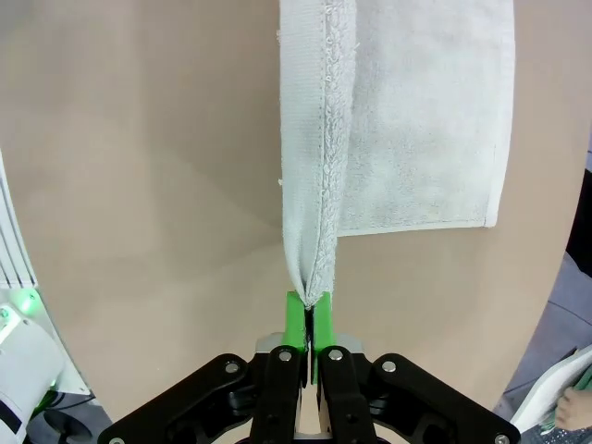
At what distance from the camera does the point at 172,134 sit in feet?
0.73

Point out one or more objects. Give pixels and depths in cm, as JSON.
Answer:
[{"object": "towel", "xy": [416, 120], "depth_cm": 23.9}]

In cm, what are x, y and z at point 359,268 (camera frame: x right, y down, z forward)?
(5.4, 3.5, 28.8)

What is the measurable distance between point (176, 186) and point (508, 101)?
289 mm

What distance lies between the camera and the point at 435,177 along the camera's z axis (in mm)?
261

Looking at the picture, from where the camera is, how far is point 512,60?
0.23m

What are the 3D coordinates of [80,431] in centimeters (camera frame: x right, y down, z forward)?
(-147.8, 137.9, 163.0)

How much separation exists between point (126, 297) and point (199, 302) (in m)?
0.07

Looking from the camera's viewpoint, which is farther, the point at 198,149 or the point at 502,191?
the point at 502,191

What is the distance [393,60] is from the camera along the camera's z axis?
218 millimetres

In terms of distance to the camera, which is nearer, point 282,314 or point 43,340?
point 282,314

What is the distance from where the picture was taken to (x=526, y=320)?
0.37 meters

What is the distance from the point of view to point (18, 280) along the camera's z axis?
388mm

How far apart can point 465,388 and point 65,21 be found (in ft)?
2.00

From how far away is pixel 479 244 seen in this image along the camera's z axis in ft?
0.98

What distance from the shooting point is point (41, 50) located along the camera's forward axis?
0.17 metres

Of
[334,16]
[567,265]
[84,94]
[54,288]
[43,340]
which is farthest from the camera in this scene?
[567,265]

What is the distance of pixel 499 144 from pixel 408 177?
99 millimetres
